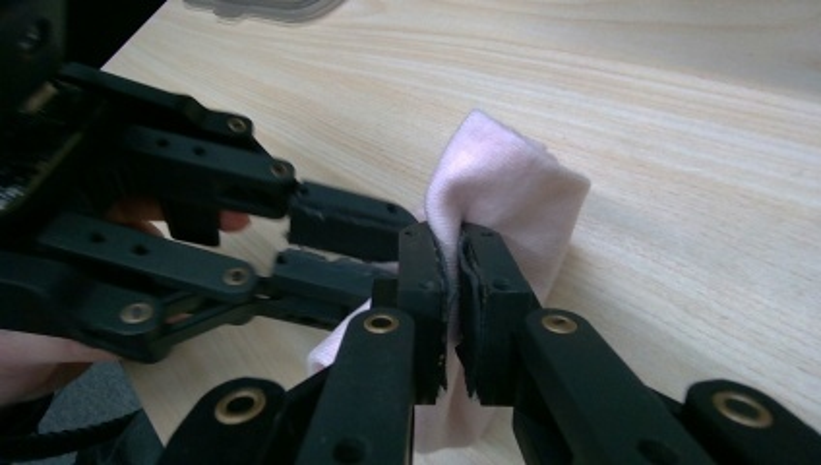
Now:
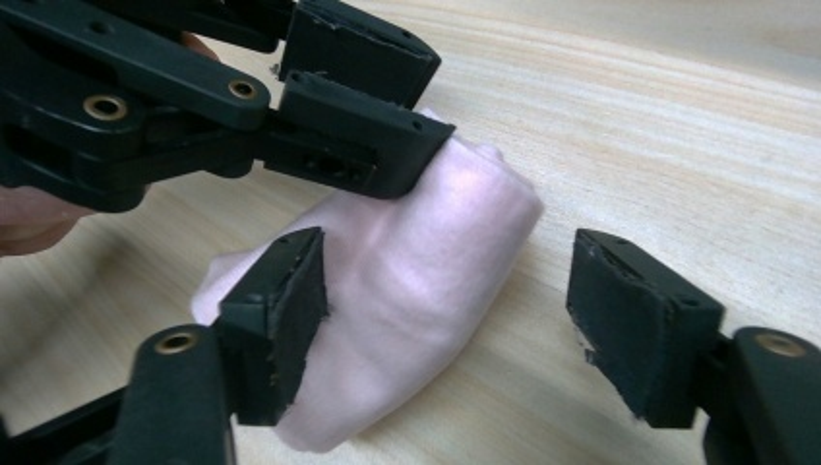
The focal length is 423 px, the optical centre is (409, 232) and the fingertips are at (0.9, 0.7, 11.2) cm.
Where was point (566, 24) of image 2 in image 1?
[613, 52]
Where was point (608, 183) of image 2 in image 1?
[642, 193]
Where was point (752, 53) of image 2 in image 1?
[791, 77]
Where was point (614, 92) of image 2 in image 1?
[654, 112]
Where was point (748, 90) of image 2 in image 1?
[784, 110]
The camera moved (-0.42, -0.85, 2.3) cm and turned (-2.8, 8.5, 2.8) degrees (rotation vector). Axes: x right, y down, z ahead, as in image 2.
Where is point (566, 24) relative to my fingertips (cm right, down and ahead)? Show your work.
Match in image 1: (613, 52)
Lens distortion: small
Without the rotation = (613, 52) rotated by (2.8, -8.5, -2.8) degrees = (535, 30)
Shift in x = 535 − 566 = -31 px
Pixels from centre = 535 − 409 = 126 px
Depth = (focal length × move right − pixels from centre × move ahead) / shift = (423 × (-0.42) − 126 × 2.3) / (-31) = (-177.66 − 289.8) / (-31) = -467.46 / (-31) = 15.1 cm
Right of the camera = (x − centre x) × depth / focal length = (566 − 409) × 15.1 / 423 = 5.6 cm
Down from the camera = (y − centre y) × depth / focal length = (24 − 232) × 15.1 / 423 = -7.4 cm
Offset = (right, down, depth) − fingertips = (5.6, -7.4, 15.1) − (0.9, 0.7, 11.2) = (4.7, -8.1, 3.9) cm
Between the fingers? no
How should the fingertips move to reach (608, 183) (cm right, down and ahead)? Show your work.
Match in image 1: (642, 193)
Lens distortion: small
Without the rotation = (642, 193) rotated by (2.8, -8.5, -2.8) degrees = (565, 166)
Shift in x = 565 − 608 = -43 px
Pixels from centre = 565 − 409 = 156 px
Depth = (focal length × move right − pixels from centre × move ahead) / shift = (423 × (-0.42) − 156 × 2.3) / (-43) = (-177.66 − 358.8) / (-43) = -536.46 / (-43) = 12.5 cm
Right of the camera = (x − centre x) × depth / focal length = (608 − 409) × 12.5 / 423 = 5.9 cm
Down from the camera = (y − centre y) × depth / focal length = (183 − 232) × 12.5 / 423 = -1.4 cm
Offset = (right, down, depth) − fingertips = (5.9, -1.4, 12.5) − (0.9, 0.7, 11.2) = (5.0, -2.1, 1.3) cm
Between the fingers? no
